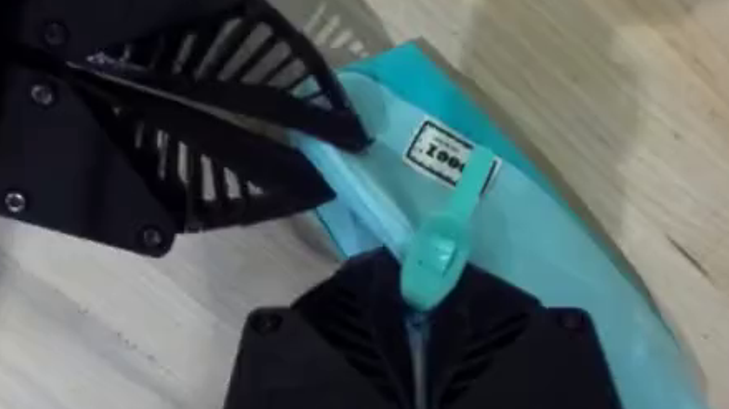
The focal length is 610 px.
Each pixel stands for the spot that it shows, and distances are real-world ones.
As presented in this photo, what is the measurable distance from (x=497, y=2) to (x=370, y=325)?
14.7 centimetres

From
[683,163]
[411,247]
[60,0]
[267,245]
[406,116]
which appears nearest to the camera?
[60,0]

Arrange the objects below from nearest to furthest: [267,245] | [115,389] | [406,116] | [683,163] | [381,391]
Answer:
[381,391] → [406,116] → [683,163] → [267,245] → [115,389]

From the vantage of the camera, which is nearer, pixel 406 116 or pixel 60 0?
pixel 60 0

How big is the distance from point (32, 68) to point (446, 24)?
15.0 centimetres

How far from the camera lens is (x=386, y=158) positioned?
209 mm

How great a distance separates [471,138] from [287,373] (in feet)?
0.39

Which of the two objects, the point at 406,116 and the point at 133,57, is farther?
the point at 406,116

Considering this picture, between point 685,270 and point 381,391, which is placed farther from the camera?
point 685,270

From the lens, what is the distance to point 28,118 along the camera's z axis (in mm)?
169

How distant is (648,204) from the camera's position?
10.20 inches

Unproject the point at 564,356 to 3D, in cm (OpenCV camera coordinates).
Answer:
(5.0, 3.8, 14.6)

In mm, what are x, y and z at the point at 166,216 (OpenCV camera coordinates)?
(-56, 3, 178)

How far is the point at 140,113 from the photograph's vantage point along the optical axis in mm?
183

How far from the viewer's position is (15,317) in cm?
33.3

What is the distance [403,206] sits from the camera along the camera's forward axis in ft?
0.64

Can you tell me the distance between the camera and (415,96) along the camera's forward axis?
0.733ft

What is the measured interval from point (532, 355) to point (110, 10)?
140 mm

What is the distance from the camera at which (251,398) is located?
0.14 metres

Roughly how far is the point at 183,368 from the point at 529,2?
0.818 ft

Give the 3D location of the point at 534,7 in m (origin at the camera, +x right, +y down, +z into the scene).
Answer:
(0.068, -0.079, 0.241)

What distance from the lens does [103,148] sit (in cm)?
17.3
